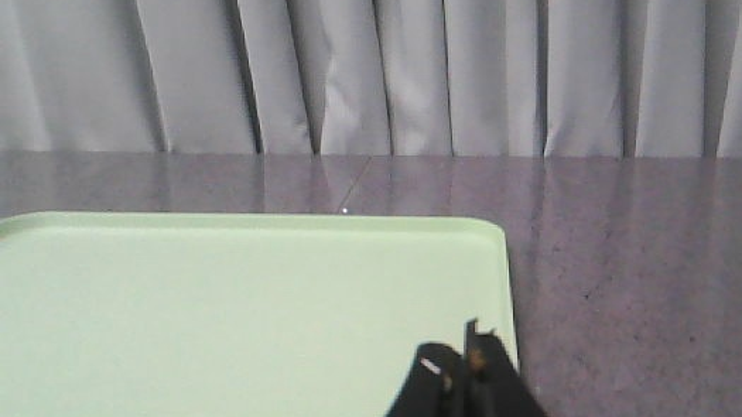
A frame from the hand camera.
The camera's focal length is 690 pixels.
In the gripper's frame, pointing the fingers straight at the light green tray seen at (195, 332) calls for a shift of 6 in to the left and 5 in down.
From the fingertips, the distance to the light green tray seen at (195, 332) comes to 12 in.
